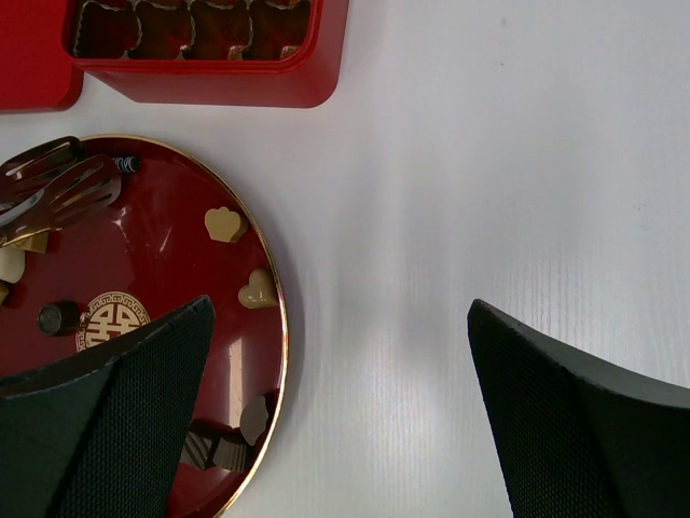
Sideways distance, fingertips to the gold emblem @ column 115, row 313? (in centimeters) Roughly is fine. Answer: Probably 18 centimeters left.
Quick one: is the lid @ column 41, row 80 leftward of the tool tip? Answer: Yes.
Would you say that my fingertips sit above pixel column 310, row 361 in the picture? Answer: Yes.
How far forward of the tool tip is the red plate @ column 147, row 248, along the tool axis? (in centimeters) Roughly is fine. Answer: Looks like 13 centimeters.
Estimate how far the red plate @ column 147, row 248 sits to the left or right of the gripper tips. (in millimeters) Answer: That's 150 millimeters left.
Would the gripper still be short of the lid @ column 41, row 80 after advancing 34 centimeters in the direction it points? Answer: No.
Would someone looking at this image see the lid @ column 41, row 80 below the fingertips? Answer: No.
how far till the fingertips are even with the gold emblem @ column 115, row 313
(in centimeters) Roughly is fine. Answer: About 9 centimeters along the axis.
